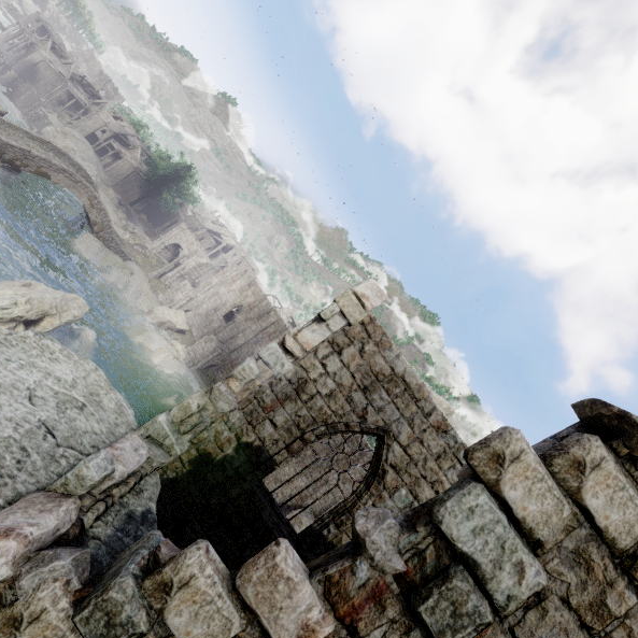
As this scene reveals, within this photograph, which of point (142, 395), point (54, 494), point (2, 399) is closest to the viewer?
point (54, 494)

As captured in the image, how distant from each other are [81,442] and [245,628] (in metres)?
2.49

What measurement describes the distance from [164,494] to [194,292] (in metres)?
35.7

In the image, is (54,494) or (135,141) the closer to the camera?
(54,494)

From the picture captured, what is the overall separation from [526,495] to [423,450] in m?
5.96

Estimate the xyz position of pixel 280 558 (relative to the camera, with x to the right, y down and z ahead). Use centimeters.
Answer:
(-24, 146, 210)

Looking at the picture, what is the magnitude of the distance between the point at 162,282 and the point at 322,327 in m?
42.4

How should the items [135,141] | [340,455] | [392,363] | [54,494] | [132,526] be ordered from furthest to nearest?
[135,141] → [340,455] → [392,363] → [132,526] → [54,494]

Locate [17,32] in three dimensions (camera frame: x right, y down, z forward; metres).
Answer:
(-62.94, -59.71, 70.31)

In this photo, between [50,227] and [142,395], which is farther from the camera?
[50,227]

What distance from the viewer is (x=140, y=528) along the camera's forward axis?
11.4 ft

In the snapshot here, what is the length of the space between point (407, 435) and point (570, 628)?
5.61 metres

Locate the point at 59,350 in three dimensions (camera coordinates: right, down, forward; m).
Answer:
(-3.10, 0.37, 4.05)

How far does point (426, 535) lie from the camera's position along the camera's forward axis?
2.20 meters

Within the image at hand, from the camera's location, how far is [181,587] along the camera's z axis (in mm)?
2046

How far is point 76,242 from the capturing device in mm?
33838

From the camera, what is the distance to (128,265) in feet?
129

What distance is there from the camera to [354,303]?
6272 mm

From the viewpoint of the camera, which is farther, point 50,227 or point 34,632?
point 50,227

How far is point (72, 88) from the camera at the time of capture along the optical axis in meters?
70.9

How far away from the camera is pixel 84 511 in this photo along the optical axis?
9.33ft

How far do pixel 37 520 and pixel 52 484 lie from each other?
0.46 metres

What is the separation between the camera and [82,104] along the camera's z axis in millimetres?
73419
